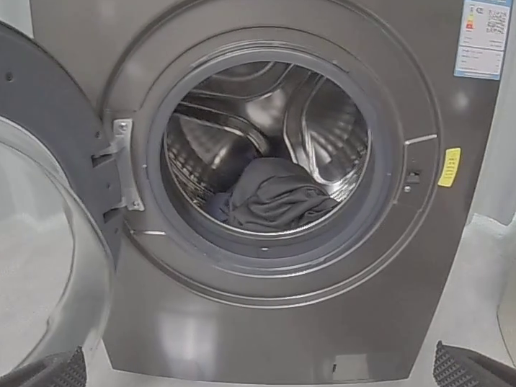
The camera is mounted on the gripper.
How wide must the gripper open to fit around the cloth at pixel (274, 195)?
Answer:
6.0 inches.
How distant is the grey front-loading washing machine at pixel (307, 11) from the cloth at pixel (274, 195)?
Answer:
13.2 inches.
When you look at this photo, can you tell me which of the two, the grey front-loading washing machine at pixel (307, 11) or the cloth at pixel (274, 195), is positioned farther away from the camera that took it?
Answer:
The cloth.
